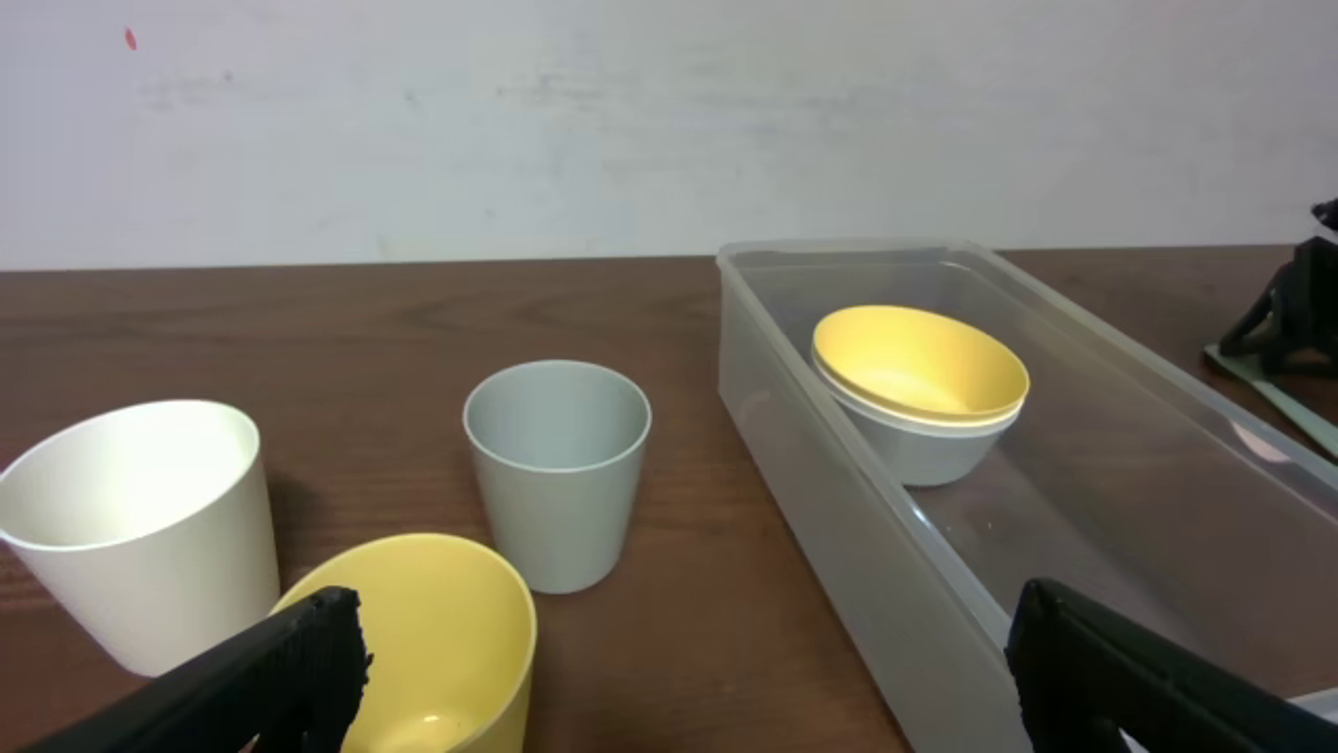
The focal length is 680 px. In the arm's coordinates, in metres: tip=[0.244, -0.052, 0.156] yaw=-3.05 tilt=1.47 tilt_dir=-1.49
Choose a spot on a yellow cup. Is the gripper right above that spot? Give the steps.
Yellow cup: at (448, 620)
Going straight down, the gripper lands: below the image
Offset right in the image ≈ -0.064 m
Offset up in the image ≈ 0.090 m
Image right, in the arm's axes = (cos(yaw), sin(yaw)) = (cos(-3.05), sin(-3.05)) = (-0.996, -0.091)
Image up, in the arm's axes = (-sin(yaw), cos(yaw)) = (0.091, -0.996)
Move = offset right × image right + offset up × image up = -0.064 × (-0.996, -0.091) + 0.090 × (0.091, -0.996) = (0.072, -0.084) m
Target = tip + move = (0.244, -0.052) + (0.072, -0.084) = (0.316, -0.136) m
Distance to move = √(0.072² + (-0.084)²) = 0.111 m
Lined up (within 0.02 m)? 0.111 ≥ 0.02, so no
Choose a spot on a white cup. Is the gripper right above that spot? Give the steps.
White cup: at (193, 578)
Going straight down, the gripper lands: below the image
Offset right in the image ≈ -0.153 m
Offset up in the image ≈ 0.097 m
Image right, in the arm's axes = (cos(yaw), sin(yaw)) = (cos(-3.05), sin(-3.05)) = (-0.996, -0.091)
Image up, in the arm's axes = (-sin(yaw), cos(yaw)) = (0.091, -0.996)
Move = offset right × image right + offset up × image up = -0.153 × (-0.996, -0.091) + 0.097 × (0.091, -0.996) = (0.161, -0.083) m
Target = tip + move = (0.244, -0.052) + (0.161, -0.083) = (0.405, -0.135) m
Distance to move = √(0.161² + (-0.083)²) = 0.181 m
Lined up (within 0.02 m)? 0.181 ≥ 0.02, so no
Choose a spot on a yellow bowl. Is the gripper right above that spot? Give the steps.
Yellow bowl: at (916, 362)
Going straight down, the gripper lands: below the image
Offset right in the image ≈ 0.164 m
Offset up in the image ≈ 0.298 m
Image right, in the arm's axes = (cos(yaw), sin(yaw)) = (cos(-3.05), sin(-3.05)) = (-0.996, -0.091)
Image up, in the arm's axes = (-sin(yaw), cos(yaw)) = (0.091, -0.996)
Move = offset right × image right + offset up × image up = 0.164 × (-0.996, -0.091) + 0.298 × (0.091, -0.996) = (-0.136, -0.312) m
Target = tip + move = (0.244, -0.052) + (-0.136, -0.312) = (0.108, -0.364) m
Distance to move = √((-0.136)² + (-0.312)²) = 0.340 m
Lined up (within 0.02 m)? 0.340 ≥ 0.02, so no
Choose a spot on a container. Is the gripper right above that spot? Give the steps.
Container: at (1121, 500)
Going straight down, the gripper lands: below the image
Offset right in the image ≈ 0.245 m
Offset up in the image ≈ 0.197 m
Image right, in the arm's axes = (cos(yaw), sin(yaw)) = (cos(-3.05), sin(-3.05)) = (-0.996, -0.091)
Image up, in the arm's axes = (-sin(yaw), cos(yaw)) = (0.091, -0.996)
Move = offset right × image right + offset up × image up = 0.245 × (-0.996, -0.091) + 0.197 × (0.091, -0.996) = (-0.226, -0.219) m
Target = tip + move = (0.244, -0.052) + (-0.226, -0.219) = (0.018, -0.271) m
Distance to move = √((-0.226)² + (-0.219)²) = 0.315 m
Lined up (within 0.02 m)? 0.315 ≥ 0.02, so no
